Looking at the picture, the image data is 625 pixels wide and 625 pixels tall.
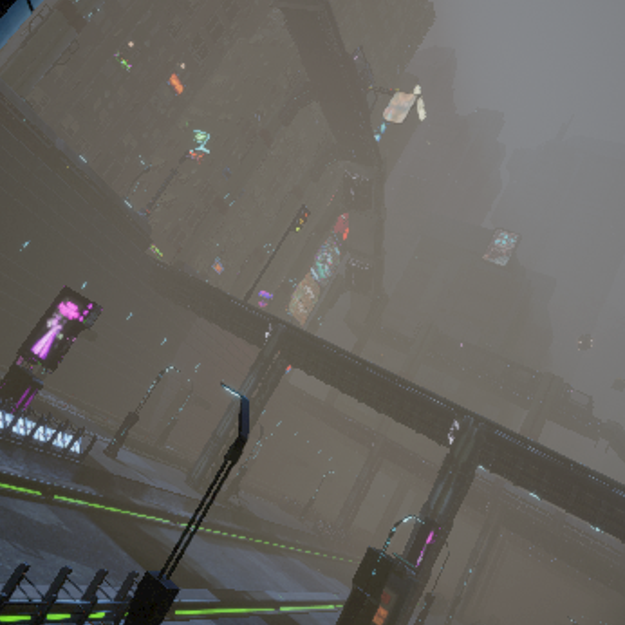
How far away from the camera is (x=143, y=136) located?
51.5 metres

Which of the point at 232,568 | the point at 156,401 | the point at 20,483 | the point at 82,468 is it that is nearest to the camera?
the point at 20,483

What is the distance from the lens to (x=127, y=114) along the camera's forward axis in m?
50.0

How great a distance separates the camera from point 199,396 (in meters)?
54.4

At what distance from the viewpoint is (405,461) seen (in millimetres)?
69536

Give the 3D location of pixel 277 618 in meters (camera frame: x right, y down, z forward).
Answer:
(-1.50, 10.98, 22.93)

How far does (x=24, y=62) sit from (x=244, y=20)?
31.3 metres

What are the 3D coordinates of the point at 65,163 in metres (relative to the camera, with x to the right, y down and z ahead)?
(-16.27, -9.80, 35.40)

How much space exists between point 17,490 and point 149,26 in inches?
1631

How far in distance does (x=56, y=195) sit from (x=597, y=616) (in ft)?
292

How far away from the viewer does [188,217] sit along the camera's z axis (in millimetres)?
61445

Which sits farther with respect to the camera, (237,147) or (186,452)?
(237,147)

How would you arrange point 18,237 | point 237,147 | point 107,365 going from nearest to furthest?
point 18,237, point 107,365, point 237,147

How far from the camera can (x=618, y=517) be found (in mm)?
31189

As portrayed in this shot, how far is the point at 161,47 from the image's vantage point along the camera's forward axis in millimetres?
51029

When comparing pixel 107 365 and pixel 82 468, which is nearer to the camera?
pixel 82 468

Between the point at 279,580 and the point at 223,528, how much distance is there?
423cm

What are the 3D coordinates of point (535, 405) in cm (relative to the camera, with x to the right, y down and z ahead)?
(2727, 1088, 7813)

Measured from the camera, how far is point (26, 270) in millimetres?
35787

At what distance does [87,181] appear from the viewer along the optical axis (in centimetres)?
3754

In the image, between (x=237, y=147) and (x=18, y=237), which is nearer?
(x=18, y=237)

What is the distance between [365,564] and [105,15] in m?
44.9

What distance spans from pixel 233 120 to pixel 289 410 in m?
38.1
